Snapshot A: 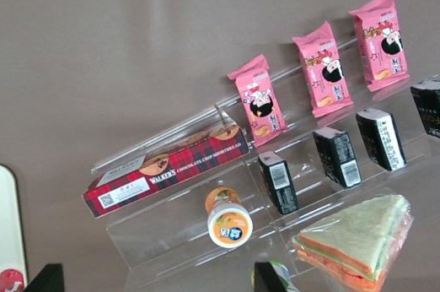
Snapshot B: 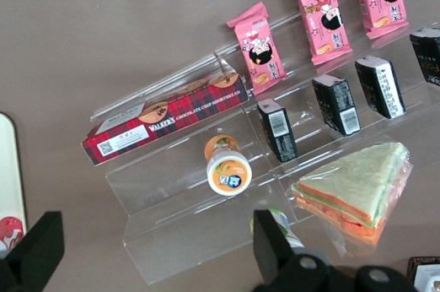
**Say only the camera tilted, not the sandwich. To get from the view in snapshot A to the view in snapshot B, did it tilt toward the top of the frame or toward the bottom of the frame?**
toward the bottom of the frame

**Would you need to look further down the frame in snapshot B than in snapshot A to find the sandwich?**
no

